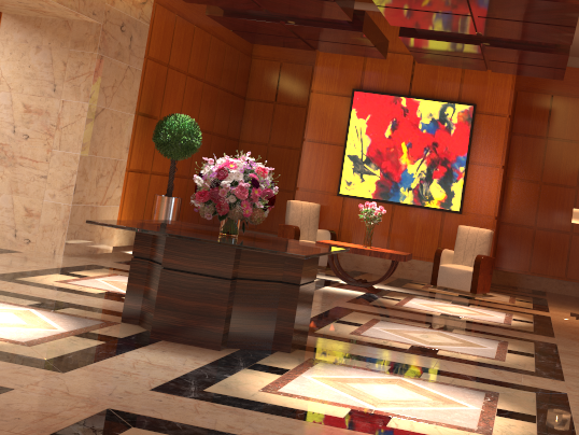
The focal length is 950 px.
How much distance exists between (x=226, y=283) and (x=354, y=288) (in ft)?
18.6

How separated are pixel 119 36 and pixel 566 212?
8713 mm

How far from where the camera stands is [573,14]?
30.2 feet

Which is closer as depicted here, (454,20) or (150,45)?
(454,20)

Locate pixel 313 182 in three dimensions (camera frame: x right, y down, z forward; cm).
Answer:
(39, -57, 1540)

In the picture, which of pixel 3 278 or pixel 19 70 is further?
pixel 19 70

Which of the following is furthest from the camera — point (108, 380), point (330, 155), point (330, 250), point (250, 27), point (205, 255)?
point (330, 155)

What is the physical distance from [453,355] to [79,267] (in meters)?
4.39

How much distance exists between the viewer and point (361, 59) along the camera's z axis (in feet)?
49.9

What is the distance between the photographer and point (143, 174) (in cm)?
1395

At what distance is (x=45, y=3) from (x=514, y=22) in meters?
5.07

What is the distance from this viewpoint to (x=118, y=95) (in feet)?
39.3

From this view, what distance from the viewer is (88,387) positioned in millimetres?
5191

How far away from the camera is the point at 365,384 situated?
20.5 feet

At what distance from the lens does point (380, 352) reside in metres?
7.62

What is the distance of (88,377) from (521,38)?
7.26 m

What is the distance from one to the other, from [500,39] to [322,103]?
14.1ft

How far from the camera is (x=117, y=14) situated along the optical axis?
37.9 feet

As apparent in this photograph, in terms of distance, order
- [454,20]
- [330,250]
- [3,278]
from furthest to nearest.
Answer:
1. [454,20]
2. [3,278]
3. [330,250]

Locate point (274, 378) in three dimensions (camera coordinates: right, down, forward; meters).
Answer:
(-0.08, 0.99, 6.07)

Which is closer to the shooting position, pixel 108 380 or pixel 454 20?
pixel 108 380

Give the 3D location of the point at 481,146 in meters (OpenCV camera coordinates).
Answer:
(3.00, -1.10, 14.74)

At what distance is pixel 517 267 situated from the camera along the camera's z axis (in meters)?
16.7
